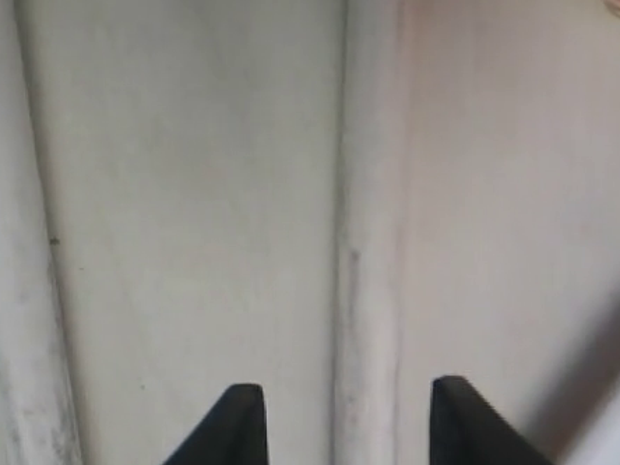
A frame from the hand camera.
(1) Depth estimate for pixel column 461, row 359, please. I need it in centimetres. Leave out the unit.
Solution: 16.1
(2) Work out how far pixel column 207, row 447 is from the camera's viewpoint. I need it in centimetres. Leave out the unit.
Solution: 9.4
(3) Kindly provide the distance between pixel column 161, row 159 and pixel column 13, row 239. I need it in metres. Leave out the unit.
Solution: 0.034
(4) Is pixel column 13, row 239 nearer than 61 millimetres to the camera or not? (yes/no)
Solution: No
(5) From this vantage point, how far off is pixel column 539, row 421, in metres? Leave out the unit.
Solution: 0.163
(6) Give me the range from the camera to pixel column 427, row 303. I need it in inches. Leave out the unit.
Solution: 6.3
